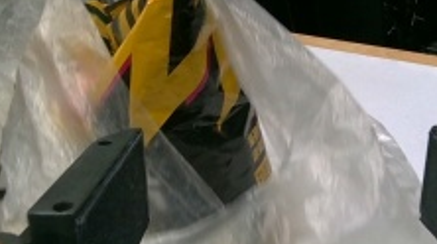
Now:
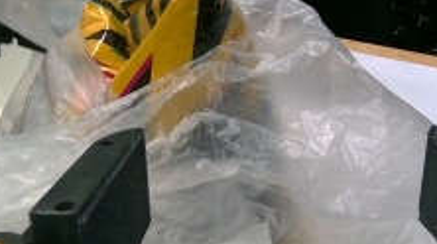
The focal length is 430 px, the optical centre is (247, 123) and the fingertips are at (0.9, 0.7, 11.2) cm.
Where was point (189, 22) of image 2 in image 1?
[165, 23]
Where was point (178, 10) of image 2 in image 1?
[153, 12]
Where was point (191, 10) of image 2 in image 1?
[167, 12]
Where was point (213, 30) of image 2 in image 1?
[188, 30]
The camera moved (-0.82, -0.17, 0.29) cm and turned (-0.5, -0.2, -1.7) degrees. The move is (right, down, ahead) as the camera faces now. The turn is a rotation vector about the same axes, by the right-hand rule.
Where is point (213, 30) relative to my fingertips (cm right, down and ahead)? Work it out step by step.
Same point in image 1: (188, 30)
Lens distortion: small
Without the rotation = (188, 30) rotated by (0.5, 0.2, 1.7) degrees = (192, 24)
Parallax in x = 192 - 213 = -21 px
Pixels from centre = 192 - 247 = -55 px
Depth = (focal length * move right - pixels from centre * move ahead) / parallax = (430 * (-0.82) - (-55) * 0.29) / (-21) = (-352.6 - (-15.95)) / (-21) = -336.65 / (-21) = 16.0 cm
Right of the camera = (x - centre x) * depth / focal length = (213 - 247) * 16.0 / 430 = -1.3 cm
Down from the camera = (y - centre y) * depth / focal length = (30 - 123) * 16.0 / 430 = -3.5 cm
From the fingertips = (right, down, depth) - fingertips = (-1.3, -3.5, 16.0) - (0.9, 0.7, 11.2) = (-2.2, -4.2, 4.8) cm
Between the fingers? no
